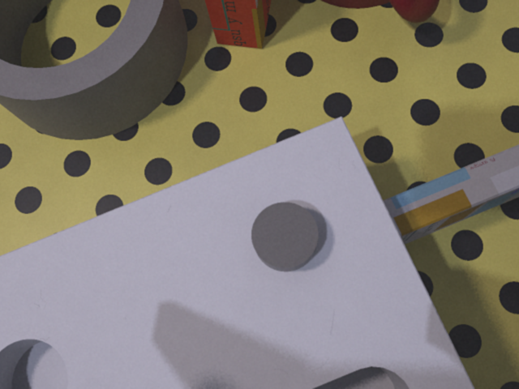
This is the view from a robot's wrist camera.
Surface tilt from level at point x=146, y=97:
90°
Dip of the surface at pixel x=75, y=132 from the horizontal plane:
90°
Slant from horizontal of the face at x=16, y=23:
90°
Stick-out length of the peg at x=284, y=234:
1.0cm
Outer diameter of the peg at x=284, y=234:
2.2cm
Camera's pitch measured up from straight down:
16°
